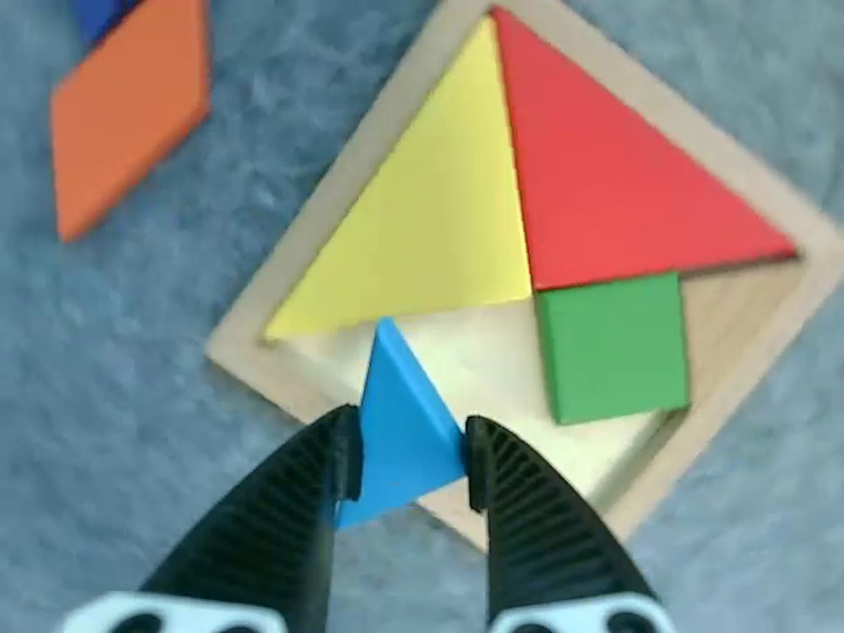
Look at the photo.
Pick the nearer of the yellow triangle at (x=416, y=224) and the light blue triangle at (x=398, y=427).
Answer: light blue triangle
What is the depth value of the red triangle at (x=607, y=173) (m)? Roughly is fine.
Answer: 0.15
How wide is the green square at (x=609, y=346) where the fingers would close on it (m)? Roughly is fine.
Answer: 0.04
